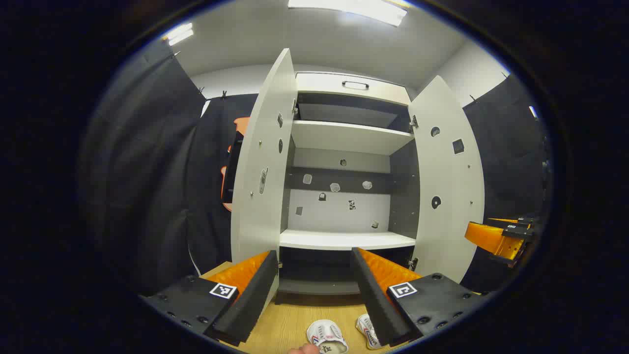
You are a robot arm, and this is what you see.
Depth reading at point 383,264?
The distance from the camera to point 383,264 is 0.102m.

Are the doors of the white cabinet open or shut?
They are open.

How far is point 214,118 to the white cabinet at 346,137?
The direct distance between point 214,118 and the white cabinet at 346,137 works out to 0.964m.

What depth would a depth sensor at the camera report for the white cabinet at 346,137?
By my estimate, the white cabinet at 346,137 is 0.635m from the camera.

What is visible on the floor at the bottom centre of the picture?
It is a pair of white shoes.

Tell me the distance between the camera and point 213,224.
Looking through the camera, point 213,224 is about 0.851m away.

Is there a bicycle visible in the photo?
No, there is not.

